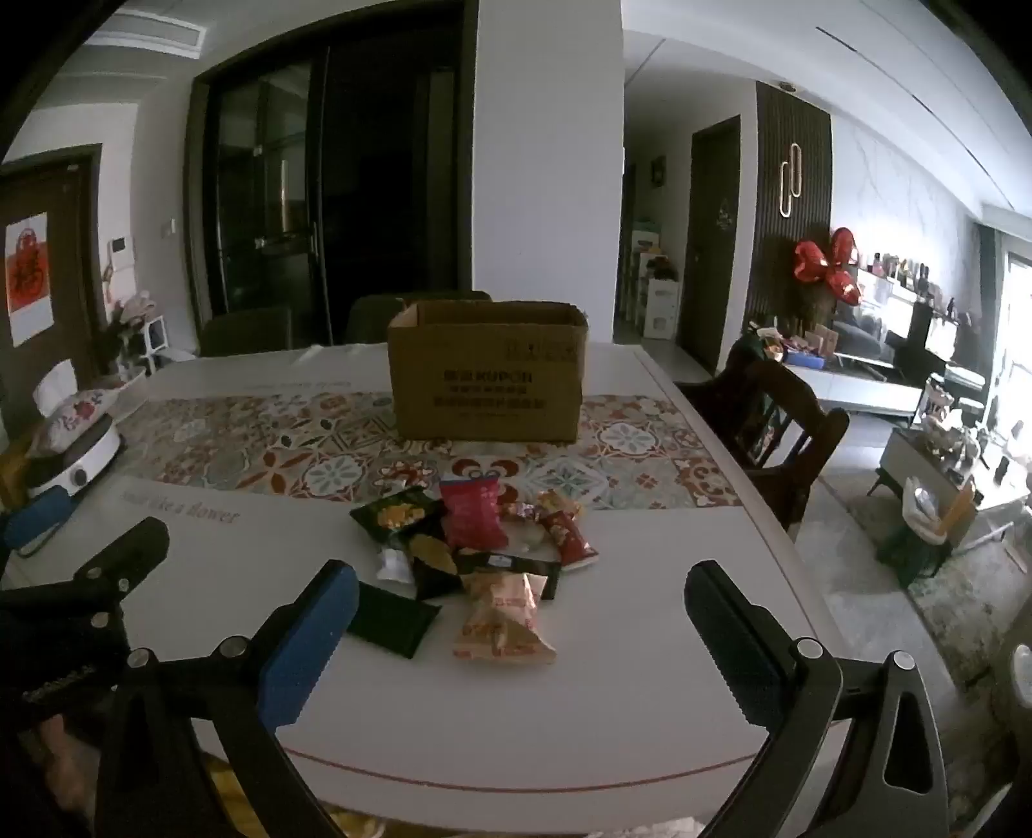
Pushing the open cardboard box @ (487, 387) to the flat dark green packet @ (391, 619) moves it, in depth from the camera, closer
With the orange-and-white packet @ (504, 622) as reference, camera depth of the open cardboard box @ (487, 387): farther.
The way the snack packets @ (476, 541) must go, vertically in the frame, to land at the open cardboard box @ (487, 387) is up.
